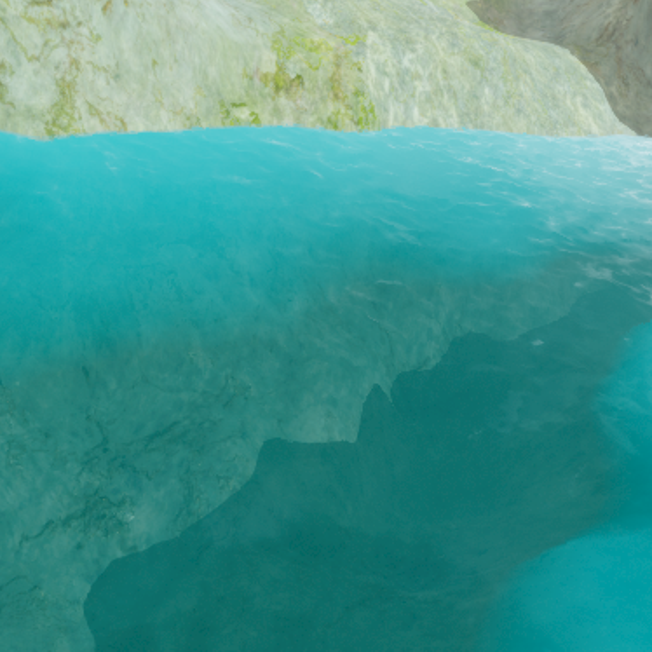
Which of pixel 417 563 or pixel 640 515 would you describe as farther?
pixel 417 563

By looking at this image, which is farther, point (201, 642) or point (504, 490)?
point (504, 490)

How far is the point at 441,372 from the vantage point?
23557mm

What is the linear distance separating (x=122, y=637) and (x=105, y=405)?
5.91 meters

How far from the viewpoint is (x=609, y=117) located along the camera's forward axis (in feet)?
107

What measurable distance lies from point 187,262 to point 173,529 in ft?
25.7

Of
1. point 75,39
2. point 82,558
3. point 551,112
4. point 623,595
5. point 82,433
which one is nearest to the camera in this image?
point 623,595

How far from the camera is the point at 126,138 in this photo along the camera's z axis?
722 inches

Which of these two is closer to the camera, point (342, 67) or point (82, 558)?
point (82, 558)

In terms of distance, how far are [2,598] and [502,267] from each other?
20.7m

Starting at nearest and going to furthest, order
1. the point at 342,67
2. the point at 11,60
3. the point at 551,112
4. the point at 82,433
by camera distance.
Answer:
1. the point at 82,433
2. the point at 11,60
3. the point at 342,67
4. the point at 551,112

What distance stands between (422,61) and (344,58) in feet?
14.5

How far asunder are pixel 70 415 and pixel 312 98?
1553cm

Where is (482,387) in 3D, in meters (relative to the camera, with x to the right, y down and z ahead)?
(6.57, 2.53, 23.82)

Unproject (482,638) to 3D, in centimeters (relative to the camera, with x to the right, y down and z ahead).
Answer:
(314, 627, 1166)

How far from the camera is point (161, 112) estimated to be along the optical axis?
19.2 metres

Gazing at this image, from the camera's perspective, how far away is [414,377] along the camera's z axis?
22.6 m

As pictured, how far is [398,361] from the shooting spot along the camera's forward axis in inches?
867

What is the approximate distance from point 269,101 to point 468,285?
36.7ft

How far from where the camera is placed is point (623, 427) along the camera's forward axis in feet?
55.4

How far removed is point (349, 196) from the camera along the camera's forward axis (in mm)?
22558

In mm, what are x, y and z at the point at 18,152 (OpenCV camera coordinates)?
(-9490, -5387, 16802)

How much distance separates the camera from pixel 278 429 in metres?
17.1
